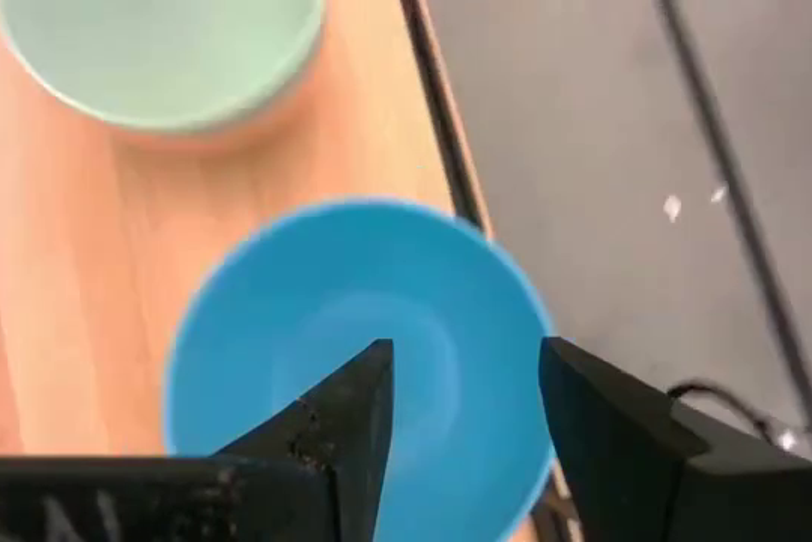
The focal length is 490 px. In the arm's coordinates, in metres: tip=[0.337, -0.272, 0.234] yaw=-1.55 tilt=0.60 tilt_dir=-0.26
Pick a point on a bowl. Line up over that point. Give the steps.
Bowl: pixel (178, 68)
Going straight down, the gripper lands at: (369, 373)
Gap right in the picture: about -0.115 m
Gap up in the picture: about 0.155 m
Picture right, in the arm's axes = (cos(yaw), sin(yaw)) = (cos(-1.55), sin(-1.55)) = (0.021, -1.000)
Picture up, in the arm's axes = (-sin(yaw), cos(yaw)) = (1.000, 0.021)
Move = gap right * picture right + gap up * picture up = -0.115 * (0.021, -1.000) + 0.155 * (1.000, 0.021) = (0.153, 0.118) m
Target = tip + move = (0.337, -0.272) + (0.153, 0.118) = (0.490, -0.154) m
Distance to move = sqrt(0.153^2 + 0.118^2) = 0.193 m
Already lined up (within 0.02 m)? 0.193 >= 0.02, so no
